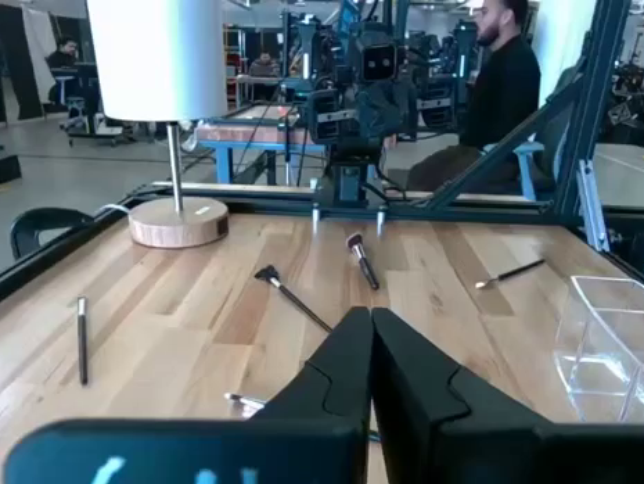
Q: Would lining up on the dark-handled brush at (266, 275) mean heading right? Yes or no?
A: No.
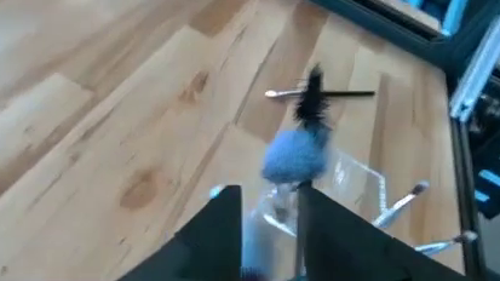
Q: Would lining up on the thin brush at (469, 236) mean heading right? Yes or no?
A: Yes.
